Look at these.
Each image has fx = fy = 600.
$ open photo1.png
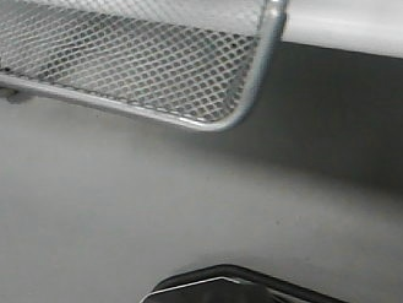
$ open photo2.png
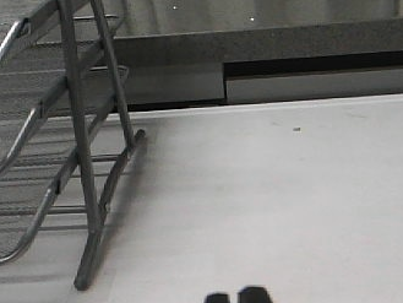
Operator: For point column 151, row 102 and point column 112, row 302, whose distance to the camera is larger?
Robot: point column 151, row 102
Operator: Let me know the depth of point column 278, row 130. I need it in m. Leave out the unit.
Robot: 0.670
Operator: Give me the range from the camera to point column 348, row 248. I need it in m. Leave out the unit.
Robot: 0.455
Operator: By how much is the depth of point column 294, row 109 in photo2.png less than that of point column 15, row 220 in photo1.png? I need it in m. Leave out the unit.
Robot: 0.572
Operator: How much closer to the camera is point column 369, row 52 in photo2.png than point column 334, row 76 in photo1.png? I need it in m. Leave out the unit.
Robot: 0.333
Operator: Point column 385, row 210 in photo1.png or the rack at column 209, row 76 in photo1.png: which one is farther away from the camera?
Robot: point column 385, row 210 in photo1.png
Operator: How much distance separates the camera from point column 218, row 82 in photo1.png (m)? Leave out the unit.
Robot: 0.240
